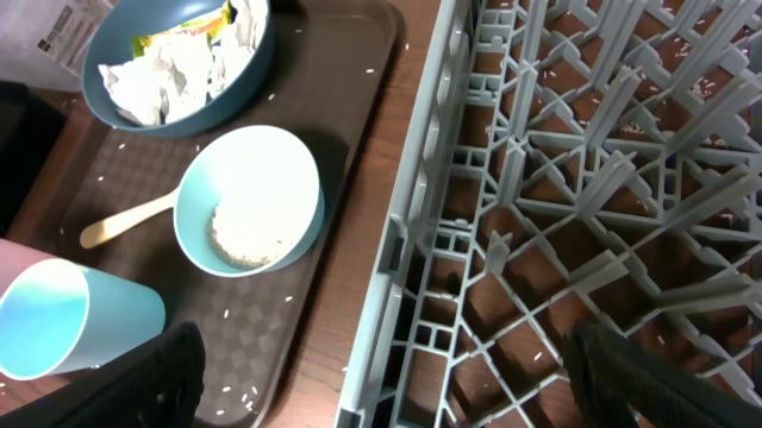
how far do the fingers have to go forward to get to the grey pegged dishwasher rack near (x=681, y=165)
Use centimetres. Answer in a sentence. Counting only the direction the gripper points, the grey pegged dishwasher rack is ahead of the jaw tips by 18 cm.
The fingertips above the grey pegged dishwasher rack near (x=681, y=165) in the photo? No.
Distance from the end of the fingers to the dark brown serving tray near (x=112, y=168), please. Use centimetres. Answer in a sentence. The Euclidean distance from the gripper fingertips to the dark brown serving tray is 41 cm.
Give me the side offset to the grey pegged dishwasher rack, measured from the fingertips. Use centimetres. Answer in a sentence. The lateral offset of the grey pegged dishwasher rack from the gripper fingertips is 20 cm right.
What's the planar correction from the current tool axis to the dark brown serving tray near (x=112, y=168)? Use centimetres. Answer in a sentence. To center the dark brown serving tray near (x=112, y=168) on the tool axis, the gripper moves 27 cm left and 5 cm down.
